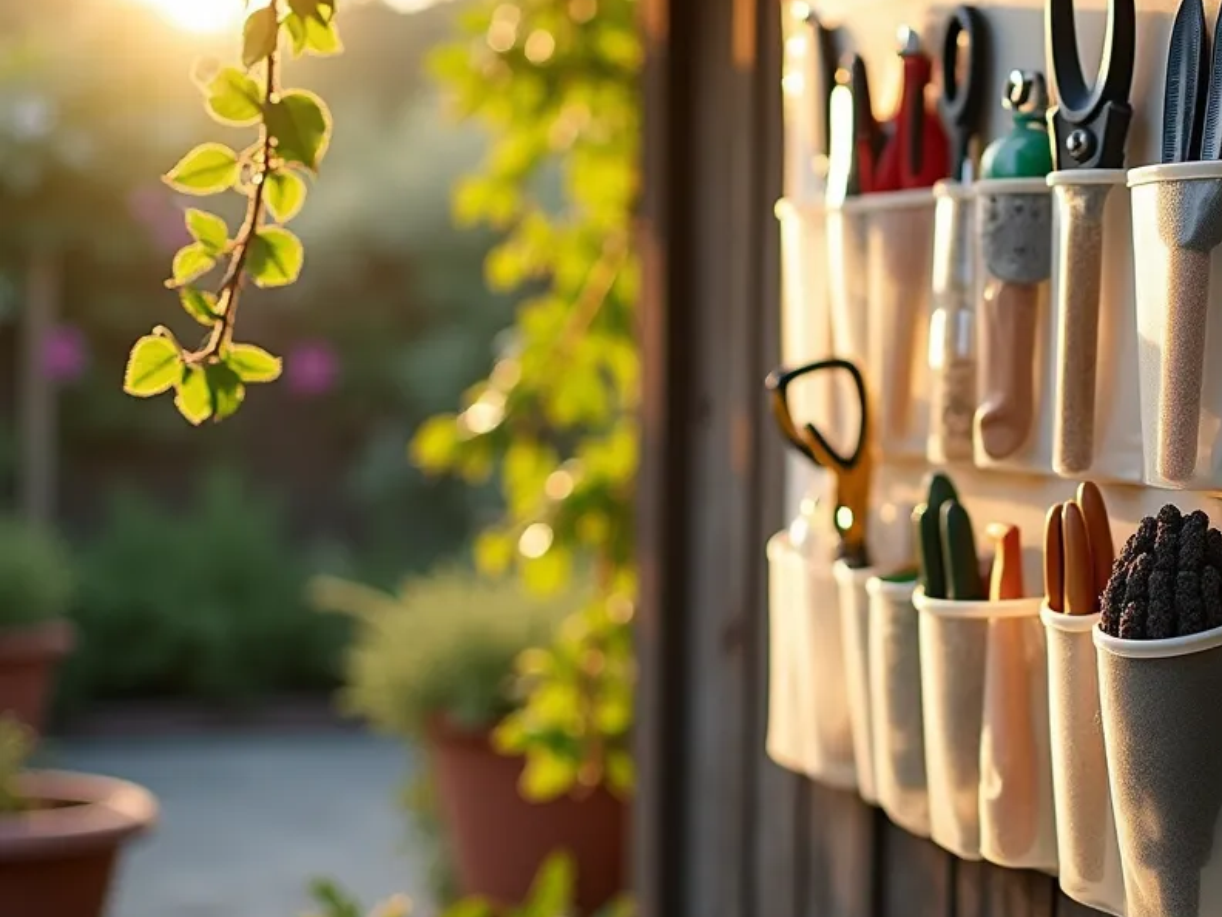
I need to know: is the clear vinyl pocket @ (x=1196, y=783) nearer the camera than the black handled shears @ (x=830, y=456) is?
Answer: Yes.
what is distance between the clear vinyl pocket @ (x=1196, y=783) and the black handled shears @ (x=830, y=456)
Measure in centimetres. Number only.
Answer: 31.2
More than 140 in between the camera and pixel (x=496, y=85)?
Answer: No.
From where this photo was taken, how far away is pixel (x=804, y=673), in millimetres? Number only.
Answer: 1579
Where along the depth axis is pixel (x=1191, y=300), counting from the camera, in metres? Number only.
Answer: 1.310
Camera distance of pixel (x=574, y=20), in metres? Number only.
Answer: 2.261
